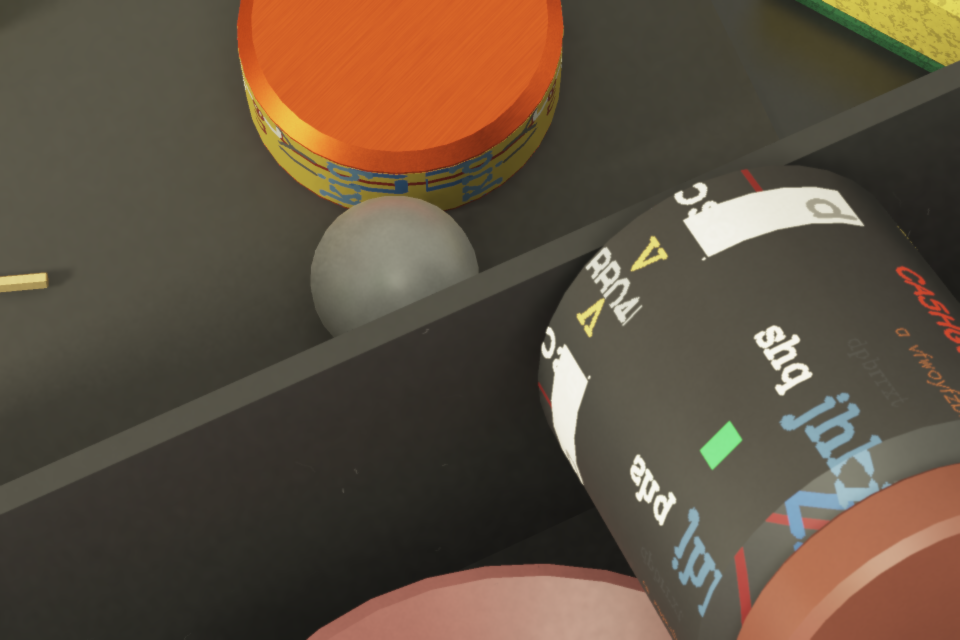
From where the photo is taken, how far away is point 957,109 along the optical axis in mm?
532

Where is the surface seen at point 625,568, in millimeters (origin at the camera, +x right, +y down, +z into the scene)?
(36, 62, 657)

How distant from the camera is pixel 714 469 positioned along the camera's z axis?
0.461 m

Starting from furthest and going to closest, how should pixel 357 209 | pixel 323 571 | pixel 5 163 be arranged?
pixel 5 163 > pixel 357 209 > pixel 323 571

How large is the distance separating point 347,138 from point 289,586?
0.124m

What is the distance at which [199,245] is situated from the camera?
0.694 metres

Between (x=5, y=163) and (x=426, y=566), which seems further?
(x=5, y=163)

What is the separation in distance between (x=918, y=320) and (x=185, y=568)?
6.93 inches

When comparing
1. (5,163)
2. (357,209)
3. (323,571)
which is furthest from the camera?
(5,163)

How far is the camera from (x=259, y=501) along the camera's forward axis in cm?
54.6

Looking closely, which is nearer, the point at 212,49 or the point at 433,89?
the point at 433,89

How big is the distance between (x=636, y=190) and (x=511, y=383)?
0.158m

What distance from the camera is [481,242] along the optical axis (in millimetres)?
694

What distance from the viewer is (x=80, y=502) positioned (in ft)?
1.643

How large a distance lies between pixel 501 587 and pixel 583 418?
7.8cm

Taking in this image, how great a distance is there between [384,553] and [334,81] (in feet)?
0.425

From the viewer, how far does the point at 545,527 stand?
65.9 cm

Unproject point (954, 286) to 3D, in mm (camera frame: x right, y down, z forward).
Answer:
(116, -8, 639)

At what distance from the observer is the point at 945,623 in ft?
1.481

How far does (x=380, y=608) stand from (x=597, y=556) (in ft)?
0.375

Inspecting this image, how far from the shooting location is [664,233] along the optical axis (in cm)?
49.4

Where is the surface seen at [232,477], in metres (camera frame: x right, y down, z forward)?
(-0.050, 0.032, 0.526)
